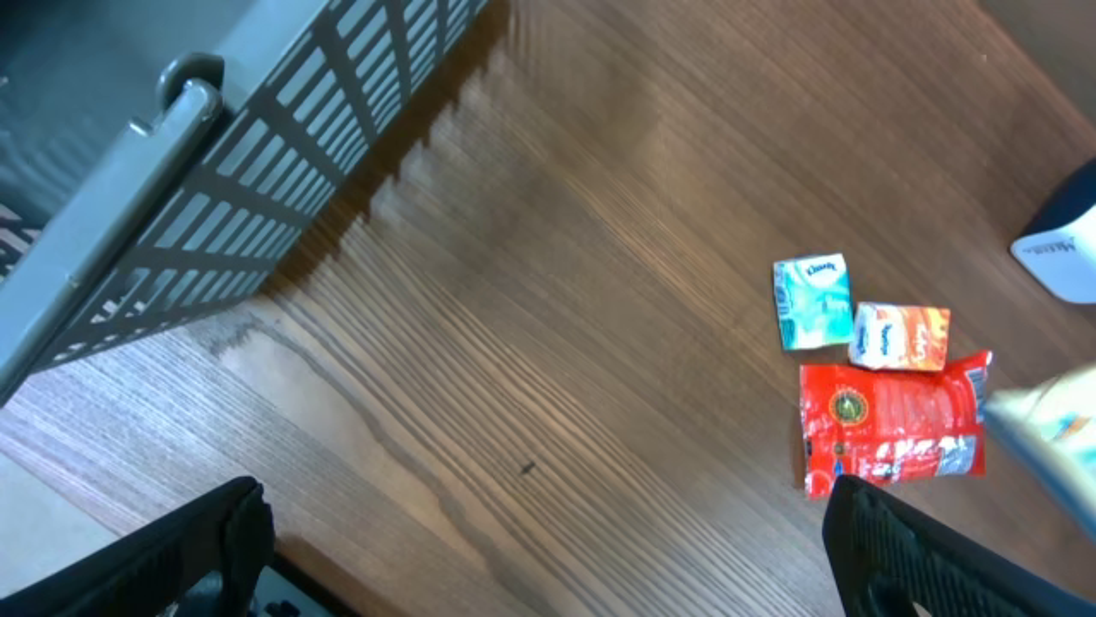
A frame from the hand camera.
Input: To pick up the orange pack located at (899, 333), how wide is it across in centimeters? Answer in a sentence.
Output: The breadth of the orange pack located at (899, 333) is about 5.0 centimetres.
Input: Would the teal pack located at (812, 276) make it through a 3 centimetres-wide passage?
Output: No
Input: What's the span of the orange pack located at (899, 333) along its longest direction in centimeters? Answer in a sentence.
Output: The real-world length of the orange pack located at (899, 333) comes to approximately 7.8 centimetres.
